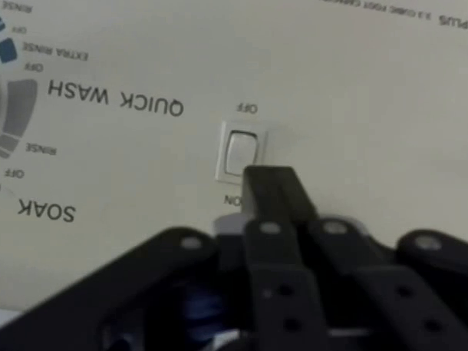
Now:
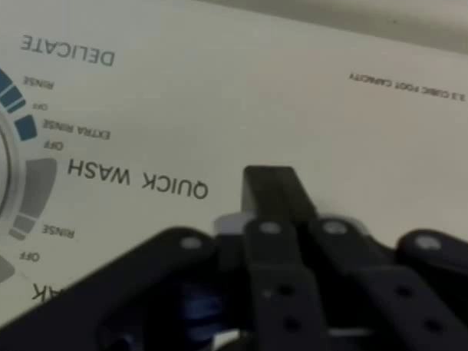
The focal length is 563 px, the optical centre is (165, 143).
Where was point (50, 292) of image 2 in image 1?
[35, 206]
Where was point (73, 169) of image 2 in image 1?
[53, 89]
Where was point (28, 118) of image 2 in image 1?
[8, 41]
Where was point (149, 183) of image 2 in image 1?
[127, 102]
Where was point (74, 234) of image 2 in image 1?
[56, 152]
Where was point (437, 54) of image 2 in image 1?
out of view
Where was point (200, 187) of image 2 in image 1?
[176, 105]
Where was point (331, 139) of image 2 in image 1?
[302, 58]
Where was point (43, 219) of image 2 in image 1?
[26, 138]
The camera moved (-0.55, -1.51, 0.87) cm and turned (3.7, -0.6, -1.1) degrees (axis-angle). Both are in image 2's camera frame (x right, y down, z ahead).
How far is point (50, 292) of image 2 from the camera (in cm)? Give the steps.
Same point in image 1: (35, 206)
Lens distortion: small
Without the rotation = (35, 206) rotated by (-3.7, 0.6, 1.1) degrees = (38, 240)
Shift in y = 240 - 292 = -52 px
Pixels from centre = 240 - 143 = 97 px
Depth = (focal length * move down - pixels from centre * move ahead) / shift = (563 * (-1.51) - 97 * 0.87) / (-52) = (-850.13 - 84.39) / (-52) = -934.52 / (-52) = 18.0 cm
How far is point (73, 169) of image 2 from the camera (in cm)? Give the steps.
Same point in image 1: (53, 89)
Lens distortion: small
Without the rotation = (53, 89) rotated by (-3.7, 0.6, 1.1) degrees = (60, 124)
Shift in y = 124 - 169 = -45 px
Pixels from centre = 124 - 143 = -19 px
Depth = (focal length * move down - pixels from centre * move ahead) / shift = (563 * (-1.51) - (-19) * 0.87) / (-45) = (-850.13 - (-16.53)) / (-45) = -833.6 / (-45) = 18.5 cm
